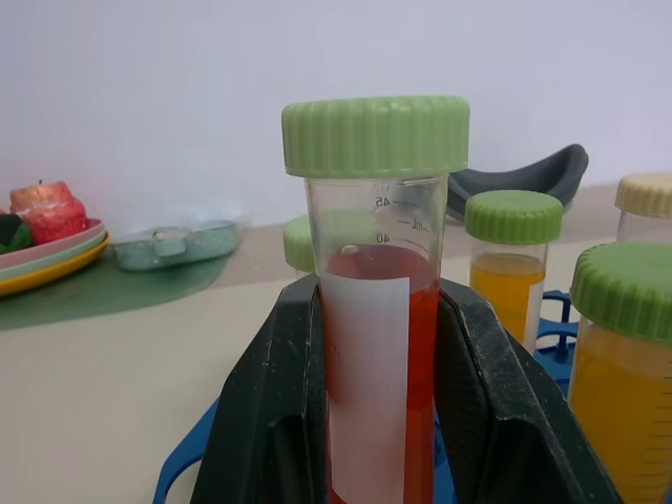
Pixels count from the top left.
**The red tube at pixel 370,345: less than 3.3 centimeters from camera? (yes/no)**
no

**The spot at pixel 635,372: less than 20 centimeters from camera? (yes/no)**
yes

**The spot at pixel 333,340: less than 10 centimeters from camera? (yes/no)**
yes

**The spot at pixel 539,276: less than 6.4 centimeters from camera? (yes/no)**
no

